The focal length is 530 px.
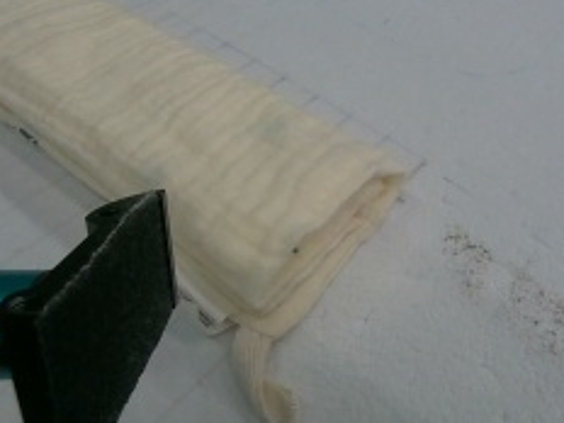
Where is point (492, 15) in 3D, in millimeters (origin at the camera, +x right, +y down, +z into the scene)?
(115, -107, 275)

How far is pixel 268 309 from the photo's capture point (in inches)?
6.37

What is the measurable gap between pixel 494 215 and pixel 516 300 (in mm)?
36

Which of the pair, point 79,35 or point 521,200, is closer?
point 521,200

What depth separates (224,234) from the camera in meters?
0.160

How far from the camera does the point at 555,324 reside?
16.3 centimetres

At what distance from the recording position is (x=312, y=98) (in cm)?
23.4

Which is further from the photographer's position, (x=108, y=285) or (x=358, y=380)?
(x=358, y=380)

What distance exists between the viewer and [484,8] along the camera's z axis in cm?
27.9

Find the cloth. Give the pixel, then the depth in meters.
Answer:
[120,103], 0.198 meters

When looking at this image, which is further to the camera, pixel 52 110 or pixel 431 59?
pixel 431 59

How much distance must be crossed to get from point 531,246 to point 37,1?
237 mm

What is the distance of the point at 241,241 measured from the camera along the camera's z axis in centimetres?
15.8

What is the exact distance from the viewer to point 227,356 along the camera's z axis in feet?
0.529

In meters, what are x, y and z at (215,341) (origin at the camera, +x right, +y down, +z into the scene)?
(-0.020, 0.039, 0.164)

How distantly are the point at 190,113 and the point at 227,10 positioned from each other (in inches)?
4.49

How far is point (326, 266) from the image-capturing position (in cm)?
17.8

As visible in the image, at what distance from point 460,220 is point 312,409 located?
0.287 ft
